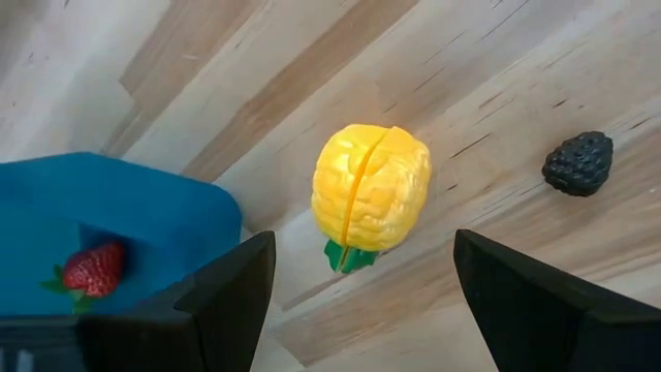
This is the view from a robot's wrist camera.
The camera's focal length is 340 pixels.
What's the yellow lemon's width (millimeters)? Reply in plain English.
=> About 45 millimetres.
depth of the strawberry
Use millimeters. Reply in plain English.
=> Somewhere near 194 millimetres.
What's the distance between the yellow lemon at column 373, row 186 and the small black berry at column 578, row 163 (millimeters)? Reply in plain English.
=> It's about 85 millimetres.
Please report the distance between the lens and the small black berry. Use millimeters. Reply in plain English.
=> It's 133 millimetres away.
